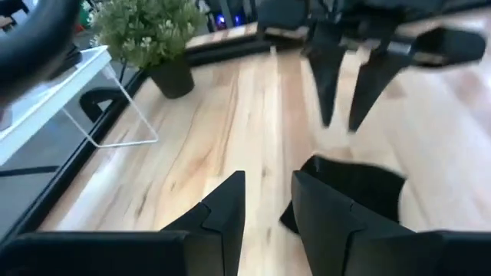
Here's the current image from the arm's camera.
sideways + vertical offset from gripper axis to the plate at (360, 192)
10.0 cm to the right; 7.3 cm down
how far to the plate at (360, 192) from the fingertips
roughly 16.7 cm
